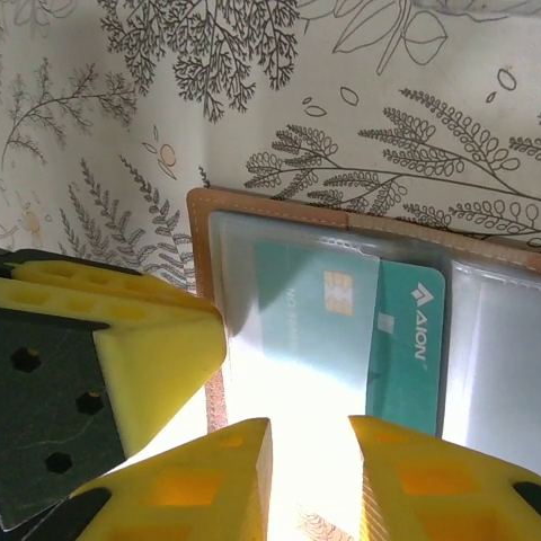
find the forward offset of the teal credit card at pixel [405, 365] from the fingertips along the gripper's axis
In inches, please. approx. 0.6 inches
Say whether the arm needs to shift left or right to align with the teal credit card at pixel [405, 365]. right
